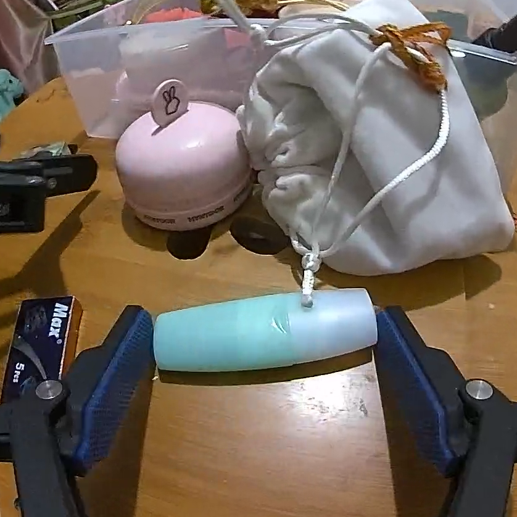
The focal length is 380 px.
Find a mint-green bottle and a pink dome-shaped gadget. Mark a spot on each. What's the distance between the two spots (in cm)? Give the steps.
Mint-green bottle: pixel (263, 331), depth ≈ 11.0 cm
Pink dome-shaped gadget: pixel (183, 172), depth ≈ 14.3 cm
Gap across the image ≈ 5.9 cm
Depth gap = 14.3 - 11.0 = 3.3 cm
Distance = √(gap across the image² + depth gap²) = √(5.9² + 3.3²) = 6.8 cm
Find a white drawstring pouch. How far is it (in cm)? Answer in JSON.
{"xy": [384, 172], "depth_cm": 11.4}
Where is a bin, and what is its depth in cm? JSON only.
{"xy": [119, 53], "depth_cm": 17.5}
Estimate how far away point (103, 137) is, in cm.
22.9
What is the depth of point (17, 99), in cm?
157.3
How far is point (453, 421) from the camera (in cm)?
6.4
